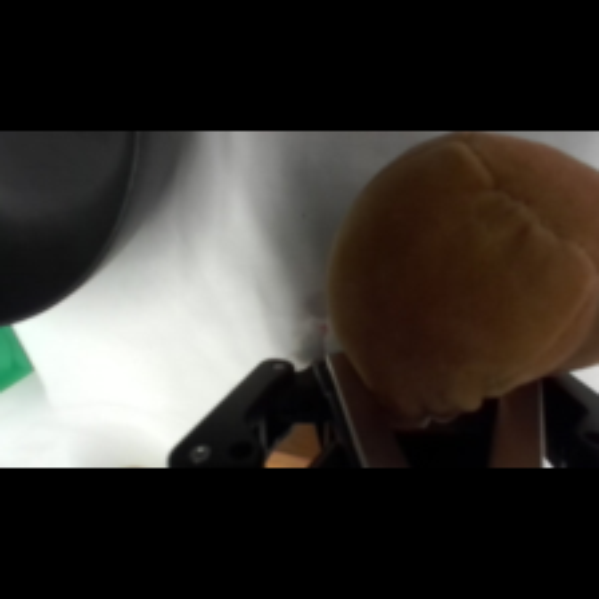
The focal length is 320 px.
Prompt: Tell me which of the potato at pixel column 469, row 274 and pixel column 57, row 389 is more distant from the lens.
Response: Pixel column 57, row 389

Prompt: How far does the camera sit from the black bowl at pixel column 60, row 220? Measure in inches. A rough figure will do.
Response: 6 inches

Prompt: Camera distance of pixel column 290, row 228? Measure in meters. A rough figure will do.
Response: 0.16 meters

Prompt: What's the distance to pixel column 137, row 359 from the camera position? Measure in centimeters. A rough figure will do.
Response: 19 centimeters

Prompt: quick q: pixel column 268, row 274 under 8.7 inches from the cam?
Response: Yes

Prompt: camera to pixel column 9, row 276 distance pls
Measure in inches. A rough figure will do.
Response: 5 inches

